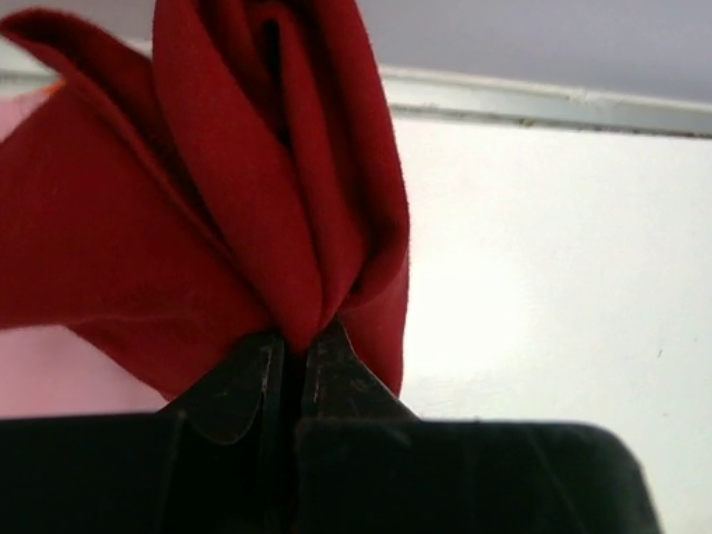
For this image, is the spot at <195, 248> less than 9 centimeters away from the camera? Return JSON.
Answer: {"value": false}
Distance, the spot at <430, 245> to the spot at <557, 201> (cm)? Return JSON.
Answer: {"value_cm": 12.5}
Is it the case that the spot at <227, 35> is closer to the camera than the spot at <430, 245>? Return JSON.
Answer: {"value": true}
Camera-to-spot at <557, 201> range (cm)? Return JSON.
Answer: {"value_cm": 44.9}
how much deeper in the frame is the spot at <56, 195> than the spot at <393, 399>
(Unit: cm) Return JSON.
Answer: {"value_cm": 5.2}
